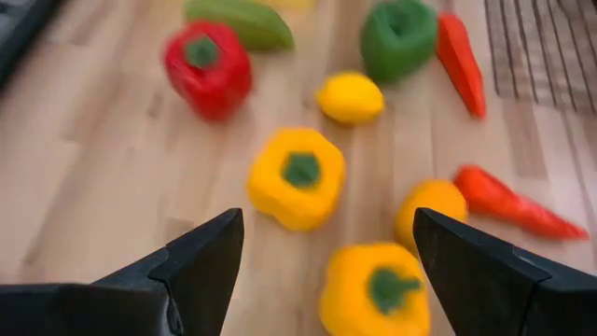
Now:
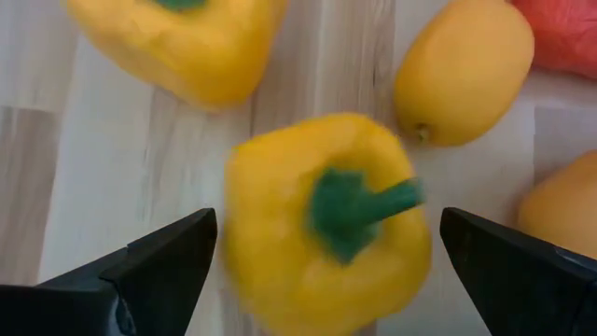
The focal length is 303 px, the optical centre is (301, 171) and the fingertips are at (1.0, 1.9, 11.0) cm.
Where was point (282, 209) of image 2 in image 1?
[360, 285]
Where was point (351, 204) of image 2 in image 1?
[389, 285]
